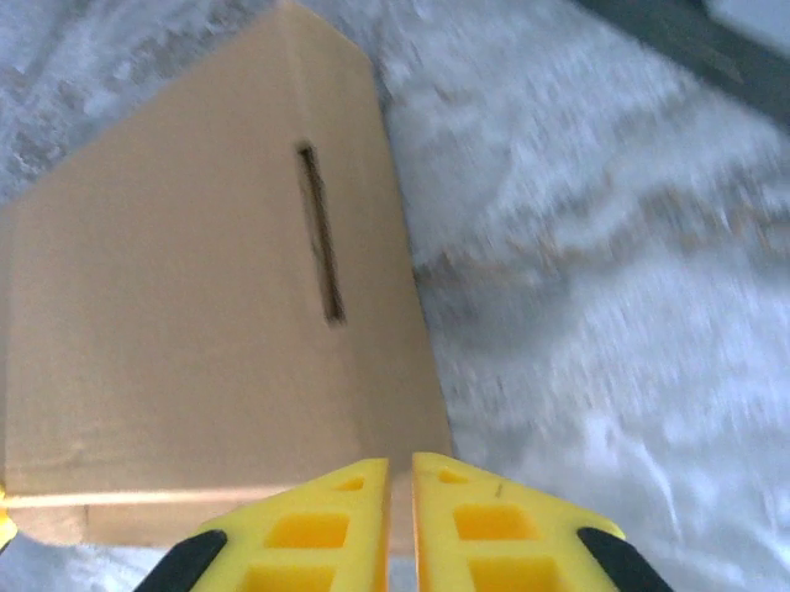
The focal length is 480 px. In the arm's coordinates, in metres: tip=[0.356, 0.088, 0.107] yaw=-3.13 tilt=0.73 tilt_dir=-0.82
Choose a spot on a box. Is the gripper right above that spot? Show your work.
Box: at (215, 333)
Spot straight below the gripper: (532, 409)
Gap right in the picture ≈ -0.096 m
Gap up in the picture ≈ 0.029 m
Picture right, in the arm's axes = (cos(yaw), sin(yaw)) = (cos(-3.13), sin(-3.13)) = (-1.000, -0.012)
Picture up, in the arm's axes = (-sin(yaw), cos(yaw)) = (0.012, -1.000)
Move = gap right × picture right + gap up × picture up = -0.096 × (-1.000, -0.012) + 0.029 × (0.012, -1.000) = (0.096, -0.028) m
Target = tip + move = (0.356, 0.088) + (0.096, -0.028) = (0.452, 0.060) m
Distance to move = √(0.096² + (-0.028)²) = 0.100 m
Lined up (within 0.02 m)? 0.100 ≥ 0.02, so no
